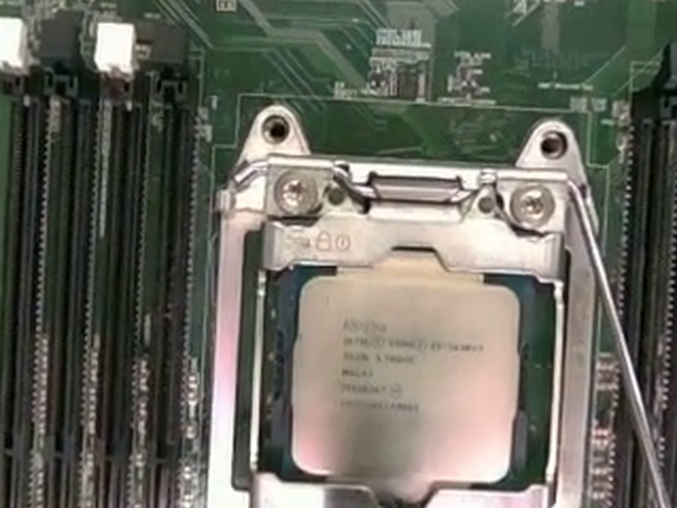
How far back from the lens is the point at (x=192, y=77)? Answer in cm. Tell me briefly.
The depth at the point at (x=192, y=77) is 17.0 cm.
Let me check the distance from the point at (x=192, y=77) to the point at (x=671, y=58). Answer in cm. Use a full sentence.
The 3D distance between the point at (x=192, y=77) and the point at (x=671, y=58) comes to 9.2 cm.
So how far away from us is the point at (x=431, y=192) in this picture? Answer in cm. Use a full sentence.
The point at (x=431, y=192) lies at roughly 16.6 cm from the camera.
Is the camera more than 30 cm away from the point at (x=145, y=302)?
nope
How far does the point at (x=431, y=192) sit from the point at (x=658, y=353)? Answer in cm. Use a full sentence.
The distance separating the point at (x=658, y=353) and the point at (x=431, y=192) is roughly 5.7 cm.
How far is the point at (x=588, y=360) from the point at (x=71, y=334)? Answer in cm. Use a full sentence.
The segment joining the point at (x=588, y=360) and the point at (x=71, y=334) has a length of 10.5 cm.
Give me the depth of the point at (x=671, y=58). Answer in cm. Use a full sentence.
The distance from the camera to the point at (x=671, y=58) is 15.3 cm.
